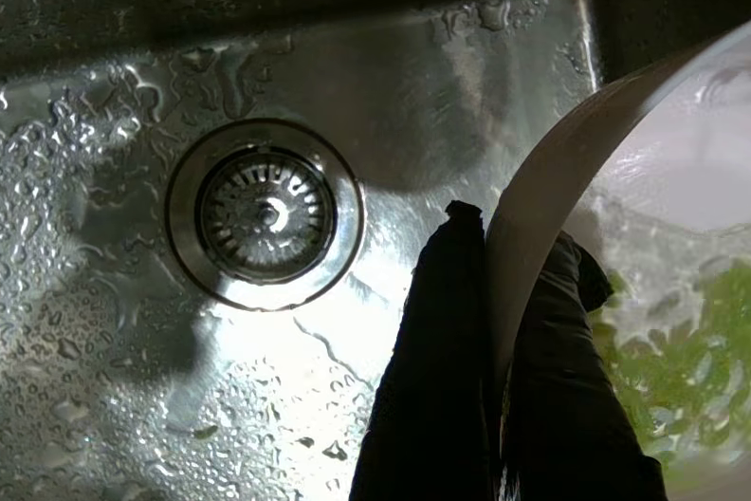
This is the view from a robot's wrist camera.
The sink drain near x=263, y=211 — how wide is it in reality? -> 11.4 cm.
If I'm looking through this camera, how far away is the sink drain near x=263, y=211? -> 37.3 cm.
